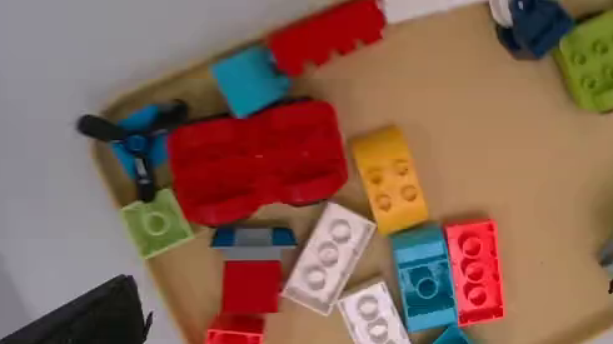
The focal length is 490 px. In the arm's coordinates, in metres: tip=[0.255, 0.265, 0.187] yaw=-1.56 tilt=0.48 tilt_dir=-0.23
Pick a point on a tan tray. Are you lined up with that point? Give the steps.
Tan tray: pixel (567, 314)
Where the gripper would land: (340, 187)
Error right in the image ≈ 0.154 m
Error up in the image ≈ -0.094 m
Image right, in the arm's axes = (cos(yaw), sin(yaw)) = (cos(-1.56), sin(-1.56)) = (0.011, -1.000)
Image up, in the arm's axes = (-sin(yaw), cos(yaw)) = (1.000, 0.011)
Move = error right × image right + error up × image up = 0.154 × (0.011, -1.000) + (-0.094) × (1.000, 0.011) = (-0.092, -0.155) m
Target = tip + move = (0.255, 0.265) + (-0.092, -0.155) = (0.163, 0.110) m
Length of the move = √((-0.092)² + (-0.155)²) = 0.180 m
Lined up (within 0.02 m)? 0.180 ≥ 0.02, so no
